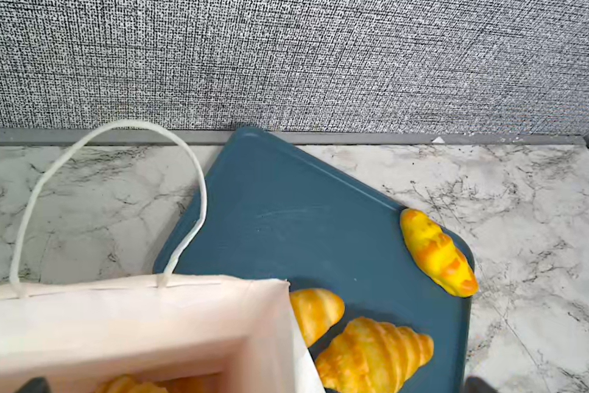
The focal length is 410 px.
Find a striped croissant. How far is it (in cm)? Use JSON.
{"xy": [374, 357], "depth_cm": 41.8}
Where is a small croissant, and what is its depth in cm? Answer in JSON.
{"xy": [317, 306], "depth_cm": 44.2}
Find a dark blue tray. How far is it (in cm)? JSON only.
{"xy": [297, 225], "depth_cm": 53.3}
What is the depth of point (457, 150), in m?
0.67
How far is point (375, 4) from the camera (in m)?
0.49
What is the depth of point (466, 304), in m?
0.53
